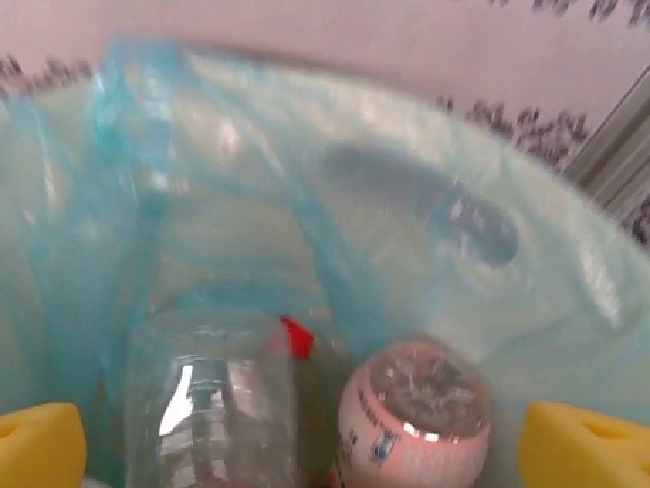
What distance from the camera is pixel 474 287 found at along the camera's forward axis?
23.9 cm

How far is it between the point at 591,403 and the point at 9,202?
0.212 m

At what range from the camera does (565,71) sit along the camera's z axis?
32.4cm

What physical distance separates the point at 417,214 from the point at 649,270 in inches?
3.38

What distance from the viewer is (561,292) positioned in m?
0.213

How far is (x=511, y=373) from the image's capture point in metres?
0.233

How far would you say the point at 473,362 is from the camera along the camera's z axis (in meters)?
0.243

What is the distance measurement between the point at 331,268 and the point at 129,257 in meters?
0.086

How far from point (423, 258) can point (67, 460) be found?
181 millimetres

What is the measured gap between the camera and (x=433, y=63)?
0.305 m

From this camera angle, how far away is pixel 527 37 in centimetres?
30.1

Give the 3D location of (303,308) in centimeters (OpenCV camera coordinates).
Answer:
(-1.0, 3.0, 26.0)

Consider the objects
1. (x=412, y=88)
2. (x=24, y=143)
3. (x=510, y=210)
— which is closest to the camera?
(x=24, y=143)

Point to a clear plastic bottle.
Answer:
(207, 443)

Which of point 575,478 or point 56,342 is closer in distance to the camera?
point 575,478

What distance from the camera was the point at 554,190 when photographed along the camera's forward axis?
0.204 meters

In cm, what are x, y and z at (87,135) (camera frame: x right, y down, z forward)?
(-8.0, -3.6, 18.2)

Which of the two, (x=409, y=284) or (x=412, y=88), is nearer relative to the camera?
(x=409, y=284)
